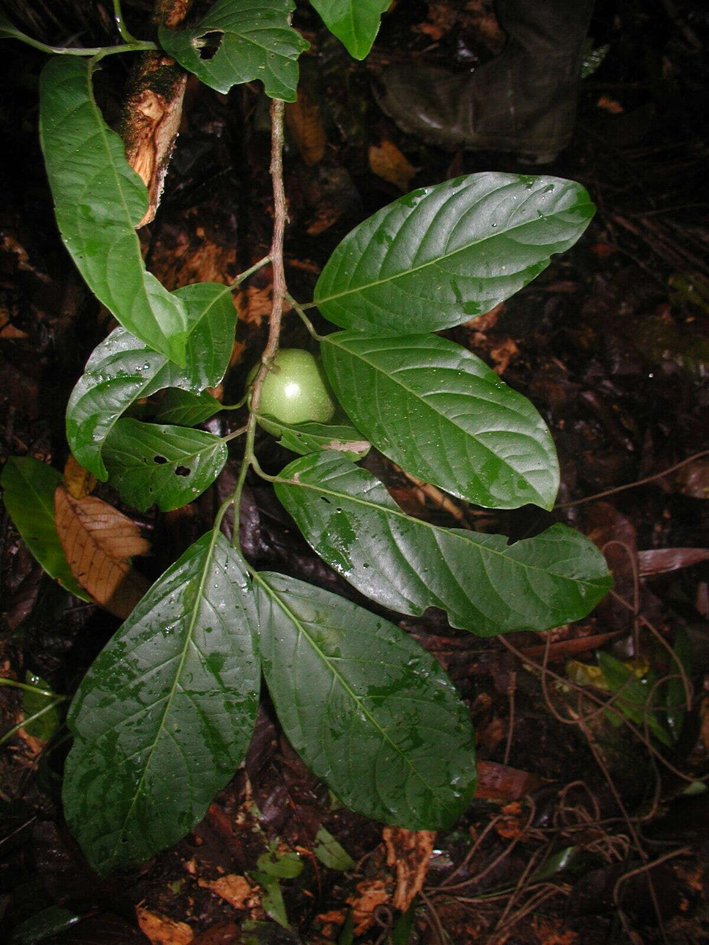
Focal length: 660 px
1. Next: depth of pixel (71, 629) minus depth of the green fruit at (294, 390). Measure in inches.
3.2 inches farther.
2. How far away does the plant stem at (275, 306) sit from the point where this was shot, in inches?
It's 12.9 inches away.
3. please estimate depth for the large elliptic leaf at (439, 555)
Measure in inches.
Looks like 12.1 inches.
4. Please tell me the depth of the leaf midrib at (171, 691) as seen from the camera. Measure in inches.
The leaf midrib at (171, 691) sits about 11.7 inches away.
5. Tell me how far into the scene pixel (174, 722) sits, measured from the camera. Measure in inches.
About 11.6 inches from the camera.
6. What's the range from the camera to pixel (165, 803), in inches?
The camera is 11.5 inches from pixel (165, 803).
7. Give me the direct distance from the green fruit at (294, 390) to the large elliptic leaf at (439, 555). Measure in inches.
Looks like 4.9 inches.
